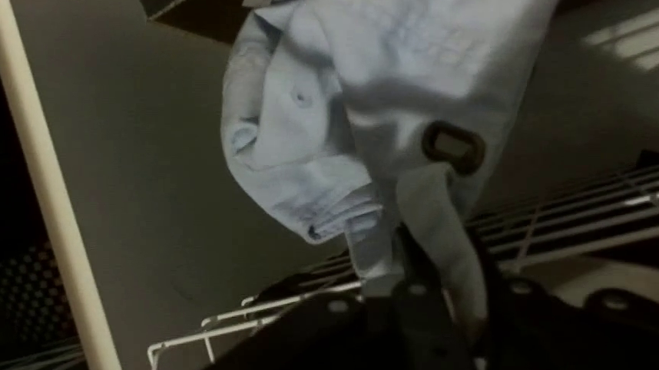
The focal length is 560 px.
closer to camera: the surface at (488, 361) or the surface at (159, 71)?
Answer:
Weighing the surface at (488, 361) against the surface at (159, 71) for camera distance, the nearer is the surface at (488, 361).
closer to camera: the surface at (190, 153) or the surface at (402, 219)?
Answer:
Weighing the surface at (190, 153) against the surface at (402, 219) for camera distance, the nearer is the surface at (402, 219).
closer to camera: the surface at (627, 90) or the surface at (50, 138)?
Answer:
Weighing the surface at (627, 90) against the surface at (50, 138) for camera distance, the nearer is the surface at (50, 138).
What distance separates the surface at (36, 159) from the camera?
Answer:
The surface at (36, 159) appears at a camera distance of 25.8 cm.
